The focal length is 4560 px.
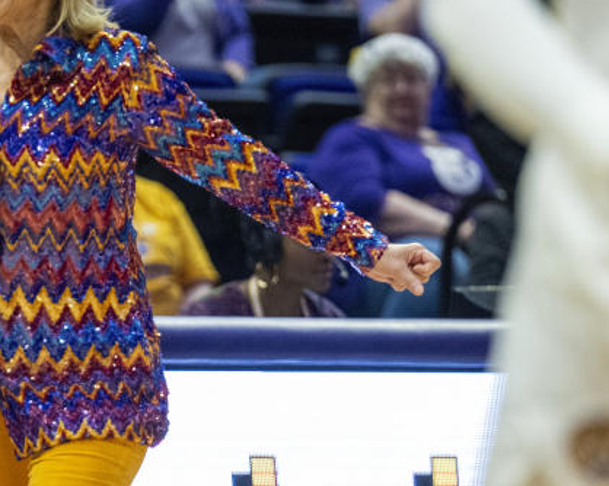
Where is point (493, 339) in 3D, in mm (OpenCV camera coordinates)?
(492, 253, 11882)

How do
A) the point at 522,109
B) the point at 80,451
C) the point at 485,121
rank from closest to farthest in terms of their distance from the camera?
the point at 522,109 → the point at 80,451 → the point at 485,121

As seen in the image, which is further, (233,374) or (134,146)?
(233,374)

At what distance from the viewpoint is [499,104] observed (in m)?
4.50

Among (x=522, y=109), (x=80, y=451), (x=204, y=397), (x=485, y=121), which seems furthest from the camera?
(x=485, y=121)

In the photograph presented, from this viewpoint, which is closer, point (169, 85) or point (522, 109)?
point (522, 109)

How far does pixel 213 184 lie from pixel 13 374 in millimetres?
655

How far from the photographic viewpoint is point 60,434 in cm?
911

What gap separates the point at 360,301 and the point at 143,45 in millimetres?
5896

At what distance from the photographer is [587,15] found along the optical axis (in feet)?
15.4

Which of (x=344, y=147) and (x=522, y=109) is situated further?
(x=344, y=147)

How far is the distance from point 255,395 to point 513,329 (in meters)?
6.89

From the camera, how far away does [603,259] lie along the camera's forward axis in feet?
14.7

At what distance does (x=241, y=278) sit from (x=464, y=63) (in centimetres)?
1200

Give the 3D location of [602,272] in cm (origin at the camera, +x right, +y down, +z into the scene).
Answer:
(29, 3, 447)

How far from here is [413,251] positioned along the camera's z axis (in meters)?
9.16

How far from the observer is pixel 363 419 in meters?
11.7

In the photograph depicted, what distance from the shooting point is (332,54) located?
20.8 m

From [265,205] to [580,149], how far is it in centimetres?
515

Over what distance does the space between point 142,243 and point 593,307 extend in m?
10.6

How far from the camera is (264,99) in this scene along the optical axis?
17487 mm

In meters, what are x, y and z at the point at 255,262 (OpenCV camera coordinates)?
(-0.15, 0.06, 14.25)

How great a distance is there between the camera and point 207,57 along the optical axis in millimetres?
18660
